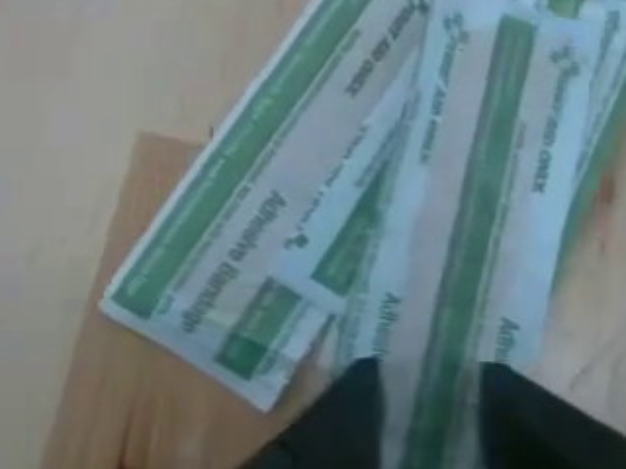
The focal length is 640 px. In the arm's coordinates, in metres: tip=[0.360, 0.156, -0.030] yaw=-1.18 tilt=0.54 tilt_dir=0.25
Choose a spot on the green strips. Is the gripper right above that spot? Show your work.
Green strips: at (407, 235)
Where the gripper would land: (433, 385)
Offset right in the picture ≈ -0.007 m
Offset up in the picture ≈ 0.020 m
Picture right, in the arm's axes = (cos(yaw), sin(yaw)) = (cos(-1.18), sin(-1.18)) = (0.381, -0.925)
Picture up, in the arm's axes = (-sin(yaw), cos(yaw)) = (0.925, 0.381)
Move = offset right * picture right + offset up * picture up = -0.007 * (0.381, -0.925) + 0.020 * (0.925, 0.381) = (0.016, 0.014) m
Goal = tip + move = (0.360, 0.156) + (0.016, 0.014) = (0.376, 0.170) m
Distance to move = sqrt(0.016^2 + 0.014^2) = 0.021 m
Lined up (within 0.02 m)? 0.021 >= 0.02, so no
